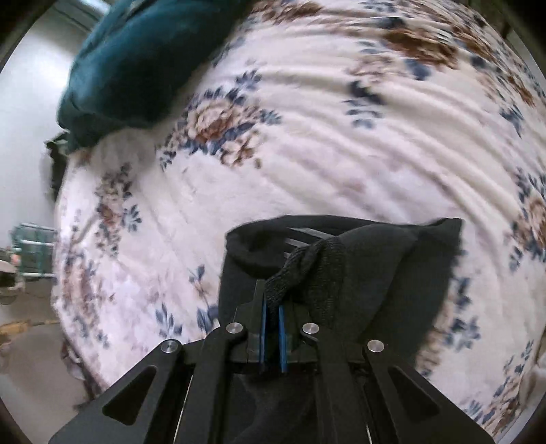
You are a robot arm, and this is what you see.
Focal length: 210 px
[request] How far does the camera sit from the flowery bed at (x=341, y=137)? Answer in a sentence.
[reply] The range from the camera to the flowery bed at (x=341, y=137) is 22.6 cm.
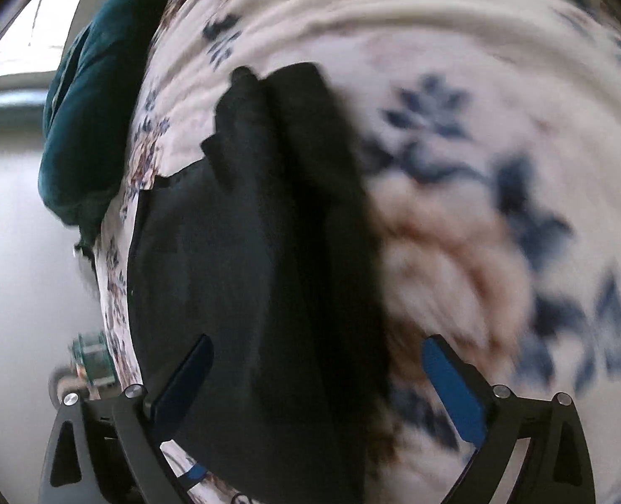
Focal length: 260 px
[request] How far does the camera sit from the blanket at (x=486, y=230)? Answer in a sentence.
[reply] The range from the camera to the blanket at (x=486, y=230) is 9.2 cm.
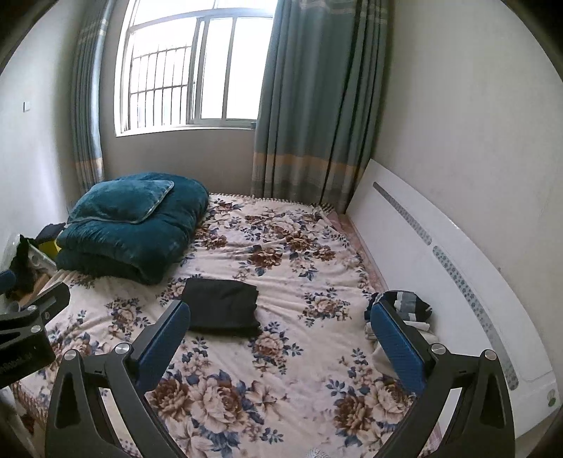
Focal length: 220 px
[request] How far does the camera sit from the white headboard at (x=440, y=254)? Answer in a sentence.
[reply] The range from the camera to the white headboard at (x=440, y=254) is 72.3 cm.
